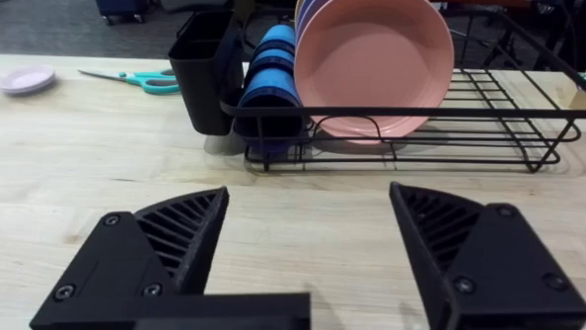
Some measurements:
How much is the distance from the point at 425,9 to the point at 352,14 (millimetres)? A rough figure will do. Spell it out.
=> seventy-five millimetres
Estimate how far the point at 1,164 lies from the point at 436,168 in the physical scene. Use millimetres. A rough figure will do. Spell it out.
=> five hundred twenty-six millimetres
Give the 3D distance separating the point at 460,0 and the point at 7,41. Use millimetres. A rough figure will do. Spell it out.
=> three thousand four hundred fifty-seven millimetres
